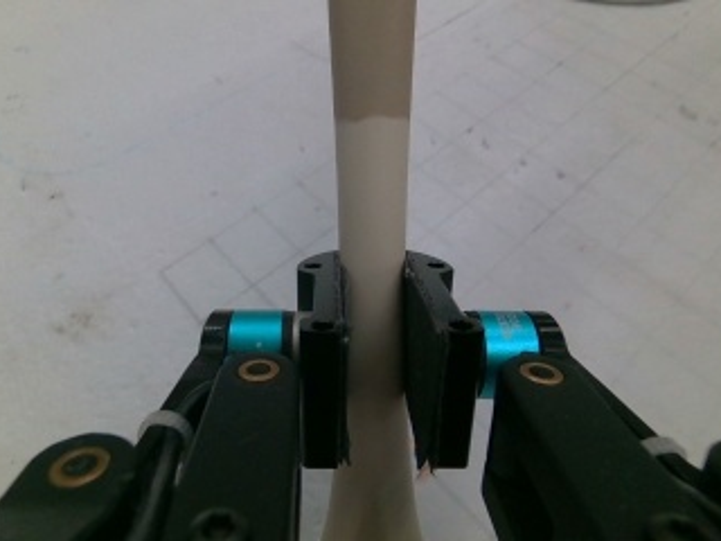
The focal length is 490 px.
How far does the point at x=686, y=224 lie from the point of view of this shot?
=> I'd estimate 0.182 m.
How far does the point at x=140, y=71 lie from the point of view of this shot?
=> I'd estimate 0.210 m.
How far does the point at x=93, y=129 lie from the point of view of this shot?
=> I'd estimate 0.188 m.
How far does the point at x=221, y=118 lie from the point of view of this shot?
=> I'd estimate 0.197 m.
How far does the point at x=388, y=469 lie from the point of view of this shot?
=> I'd estimate 0.096 m.
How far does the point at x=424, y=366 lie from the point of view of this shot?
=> I'd estimate 0.083 m.
